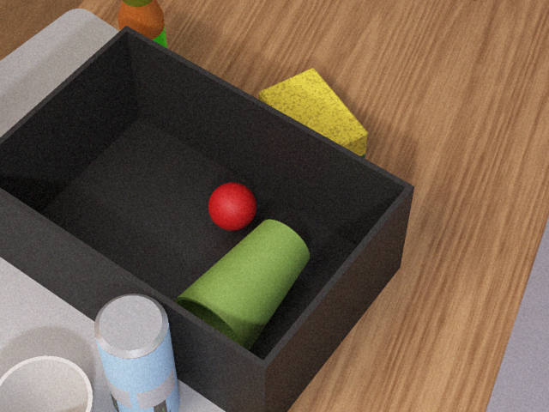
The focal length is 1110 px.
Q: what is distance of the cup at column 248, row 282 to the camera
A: 89 centimeters
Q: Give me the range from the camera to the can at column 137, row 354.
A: 78 centimeters
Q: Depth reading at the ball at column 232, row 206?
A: 96 centimeters
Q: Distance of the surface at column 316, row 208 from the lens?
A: 98 centimeters
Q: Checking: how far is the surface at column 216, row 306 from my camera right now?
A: 87 centimeters
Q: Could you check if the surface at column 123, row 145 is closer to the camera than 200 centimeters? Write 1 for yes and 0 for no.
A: 1
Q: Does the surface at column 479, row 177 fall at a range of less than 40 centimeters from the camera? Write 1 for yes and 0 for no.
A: 0
